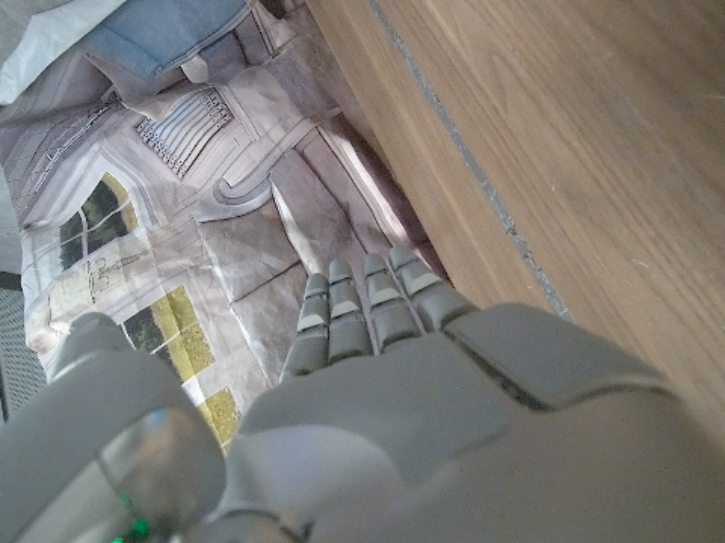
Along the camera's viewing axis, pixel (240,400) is 0.526 metres out.
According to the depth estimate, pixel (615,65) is 0.173 metres from the camera.
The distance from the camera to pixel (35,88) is 0.692 metres.
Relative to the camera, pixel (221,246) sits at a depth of 0.611 metres.
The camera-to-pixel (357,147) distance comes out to 0.618 metres.
